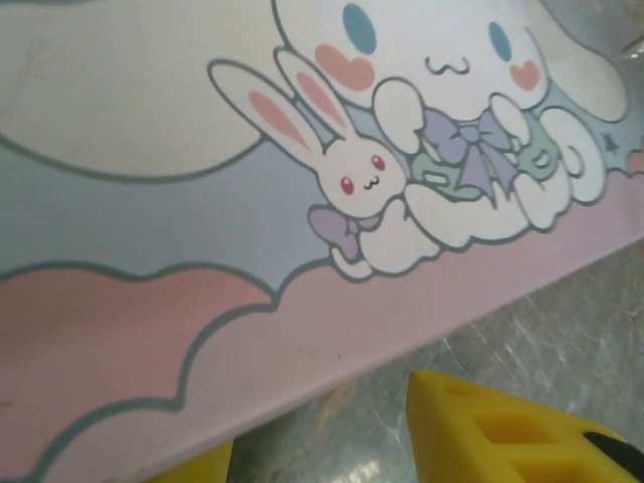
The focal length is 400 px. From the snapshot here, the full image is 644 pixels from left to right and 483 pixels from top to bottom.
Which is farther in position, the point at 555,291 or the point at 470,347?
the point at 555,291

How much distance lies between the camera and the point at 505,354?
6.42 inches

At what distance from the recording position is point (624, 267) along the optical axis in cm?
22.5

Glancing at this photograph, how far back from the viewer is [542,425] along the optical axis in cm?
6.6

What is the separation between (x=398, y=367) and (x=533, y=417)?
7.0cm

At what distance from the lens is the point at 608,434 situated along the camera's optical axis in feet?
0.21

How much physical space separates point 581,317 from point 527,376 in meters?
0.05

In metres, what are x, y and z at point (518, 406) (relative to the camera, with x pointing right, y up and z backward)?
(0.037, -0.030, -0.072)

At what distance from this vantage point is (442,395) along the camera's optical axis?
76 millimetres

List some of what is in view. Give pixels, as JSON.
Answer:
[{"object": "cartoon tin", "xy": [151, 200]}]

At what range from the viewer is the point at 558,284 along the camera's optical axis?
19.2 cm

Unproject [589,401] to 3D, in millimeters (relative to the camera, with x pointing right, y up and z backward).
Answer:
(126, -74, -181)

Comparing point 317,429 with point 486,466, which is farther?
point 317,429

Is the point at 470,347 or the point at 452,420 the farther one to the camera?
the point at 470,347

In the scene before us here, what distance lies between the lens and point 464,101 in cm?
6.4

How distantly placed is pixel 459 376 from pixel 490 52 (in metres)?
0.12

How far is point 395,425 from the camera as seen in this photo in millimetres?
131
